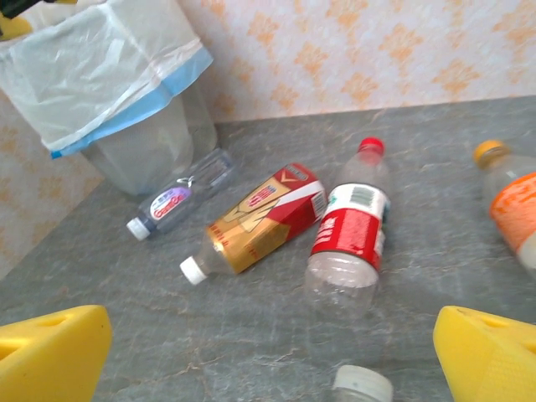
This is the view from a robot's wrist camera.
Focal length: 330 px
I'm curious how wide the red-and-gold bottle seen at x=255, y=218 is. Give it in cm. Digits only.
6.7
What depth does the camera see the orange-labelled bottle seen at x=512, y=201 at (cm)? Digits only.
26.8
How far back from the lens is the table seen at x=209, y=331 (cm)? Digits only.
34.3
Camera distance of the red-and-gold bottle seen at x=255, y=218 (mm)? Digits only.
357
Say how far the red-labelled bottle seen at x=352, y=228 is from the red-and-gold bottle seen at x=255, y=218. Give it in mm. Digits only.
106
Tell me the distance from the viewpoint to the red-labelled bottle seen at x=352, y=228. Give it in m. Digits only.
0.306
